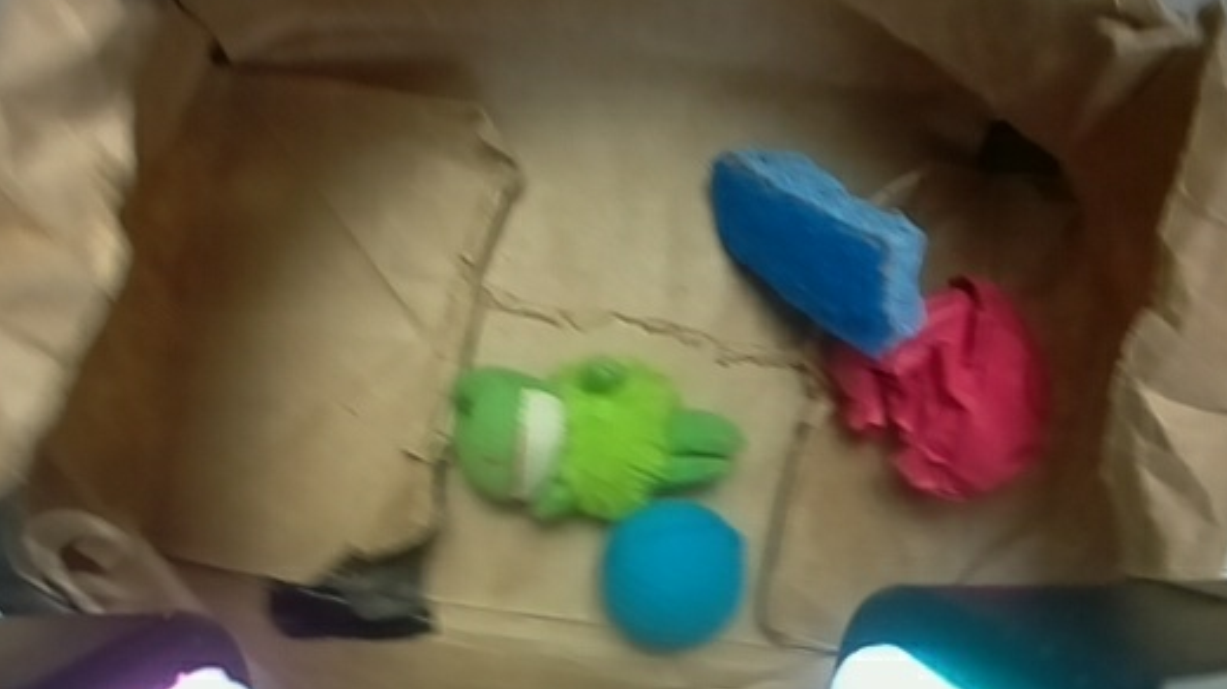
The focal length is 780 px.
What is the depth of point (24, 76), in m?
0.127
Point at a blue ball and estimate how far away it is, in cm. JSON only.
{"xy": [671, 567], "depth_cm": 20.7}
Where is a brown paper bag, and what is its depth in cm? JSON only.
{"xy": [232, 225], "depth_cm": 24.1}
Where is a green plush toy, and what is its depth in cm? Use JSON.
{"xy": [593, 437], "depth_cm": 20.8}
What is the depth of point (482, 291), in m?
0.238
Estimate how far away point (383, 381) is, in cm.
23.5
